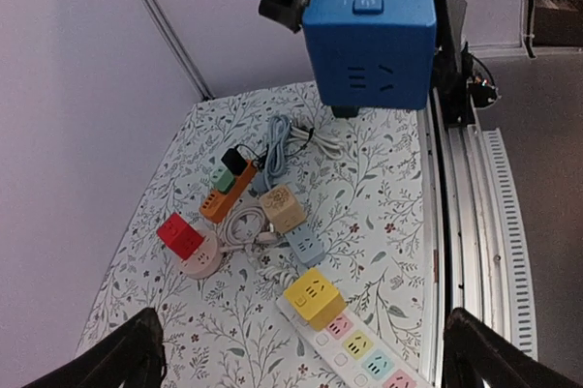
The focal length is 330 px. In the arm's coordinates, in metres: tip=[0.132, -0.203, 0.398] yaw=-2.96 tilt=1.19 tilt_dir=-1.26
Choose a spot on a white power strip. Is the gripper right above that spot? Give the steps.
White power strip: pixel (368, 366)
Going straight down, the gripper lands at: (385, 386)
Gap right in the picture ≈ -0.021 m
Gap up in the picture ≈ 0.031 m
Picture right, in the arm's axes = (cos(yaw), sin(yaw)) = (cos(-2.96), sin(-2.96)) = (-0.984, -0.181)
Picture up, in the arm's axes = (-sin(yaw), cos(yaw)) = (0.181, -0.984)
Move = gap right × picture right + gap up × picture up = -0.021 × (-0.984, -0.181) + 0.031 × (0.181, -0.984) = (0.026, -0.027) m
Target = tip + move = (0.132, -0.203) + (0.026, -0.027) = (0.158, -0.230) m
Length of the move = √(0.026² + (-0.027)²) = 0.037 m
Lined up (within 0.02 m)? 0.037 ≥ 0.02, so no
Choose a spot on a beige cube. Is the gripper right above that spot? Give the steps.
Beige cube: pixel (282, 208)
Going straight down, the gripper lands at: (385, 386)
Gap right in the picture ≈ -0.134 m
Gap up in the picture ≈ 0.283 m
Picture right, in the arm's axes = (cos(yaw), sin(yaw)) = (cos(-2.96), sin(-2.96)) = (-0.984, -0.181)
Picture up, in the arm's axes = (-sin(yaw), cos(yaw)) = (0.181, -0.984)
Move = gap right × picture right + gap up × picture up = -0.134 × (-0.984, -0.181) + 0.283 × (0.181, -0.984) = (0.183, -0.254) m
Target = tip + move = (0.132, -0.203) + (0.183, -0.254) = (0.315, -0.457) m
Length of the move = √(0.183² + (-0.254)²) = 0.313 m
Lined up (within 0.02 m)? 0.313 ≥ 0.02, so no
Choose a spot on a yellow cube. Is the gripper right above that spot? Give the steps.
Yellow cube: pixel (312, 295)
Going straight down, the gripper lands at: (385, 386)
Gap right in the picture ≈ -0.084 m
Gap up in the picture ≈ 0.126 m
Picture right, in the arm's axes = (cos(yaw), sin(yaw)) = (cos(-2.96), sin(-2.96)) = (-0.984, -0.181)
Picture up, in the arm's axes = (-sin(yaw), cos(yaw)) = (0.181, -0.984)
Move = gap right × picture right + gap up × picture up = -0.084 × (-0.984, -0.181) + 0.126 × (0.181, -0.984) = (0.105, -0.109) m
Target = tip + move = (0.132, -0.203) + (0.105, -0.109) = (0.237, -0.312) m
Length of the move = √(0.105² + (-0.109)²) = 0.151 m
Lined up (within 0.02 m)? 0.151 ≥ 0.02, so no
